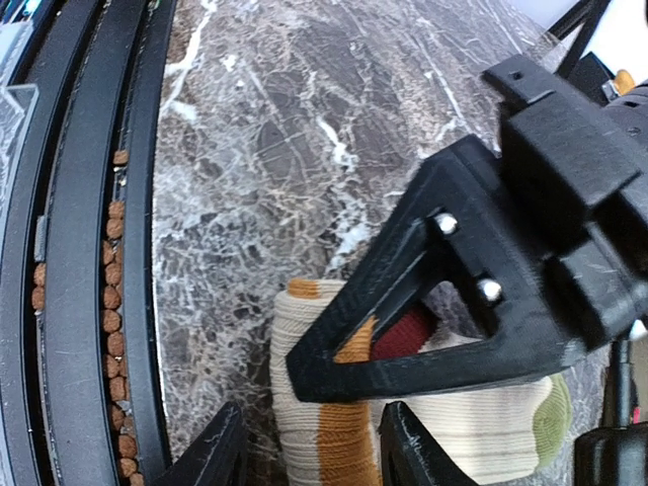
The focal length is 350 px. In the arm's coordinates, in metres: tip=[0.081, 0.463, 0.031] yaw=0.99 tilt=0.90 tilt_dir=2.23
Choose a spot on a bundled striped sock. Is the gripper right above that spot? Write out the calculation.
Bundled striped sock: at (446, 426)
Spot straight below the gripper: (316, 419)
Gap right in the picture ≈ 0.069 m
Gap up in the picture ≈ -0.012 m
Picture right, in the arm's axes = (cos(yaw), sin(yaw)) = (cos(0.99), sin(0.99)) = (0.549, 0.836)
Picture up, in the arm's axes = (-sin(yaw), cos(yaw)) = (-0.836, 0.549)
Move = gap right × picture right + gap up × picture up = 0.069 × (0.549, 0.836) + (-0.012) × (-0.836, 0.549) = (0.048, 0.051) m
New position = tip + move = (0.081, 0.463) + (0.048, 0.051) = (0.129, 0.514) m
Length of the move = √(0.048² + 0.051²) = 0.070 m
Lined up (within 0.02 m)? 0.070 ≥ 0.02, so no
